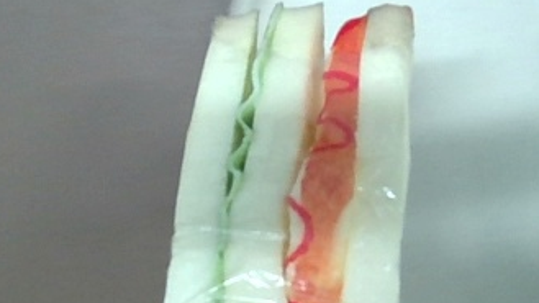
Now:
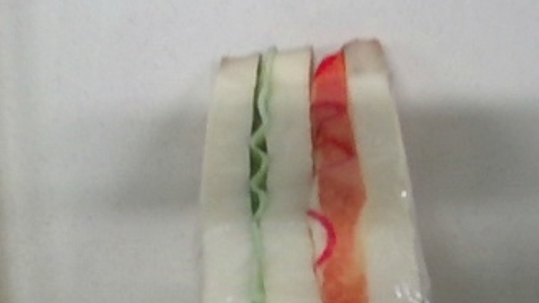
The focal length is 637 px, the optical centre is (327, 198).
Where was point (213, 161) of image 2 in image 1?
moved
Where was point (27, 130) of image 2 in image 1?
hidden
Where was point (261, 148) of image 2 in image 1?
moved
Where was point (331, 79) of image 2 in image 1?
moved
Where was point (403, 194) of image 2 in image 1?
moved
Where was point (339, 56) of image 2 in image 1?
moved
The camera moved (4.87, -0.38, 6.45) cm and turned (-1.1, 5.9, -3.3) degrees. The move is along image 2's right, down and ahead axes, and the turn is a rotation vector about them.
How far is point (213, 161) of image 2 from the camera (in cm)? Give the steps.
In image 1: it moved, so can't triangulate
Estimated depth: about 15.4 cm
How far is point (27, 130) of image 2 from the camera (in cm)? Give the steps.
In image 1: hidden, so can't triangulate
Estimated depth: about 18.7 cm
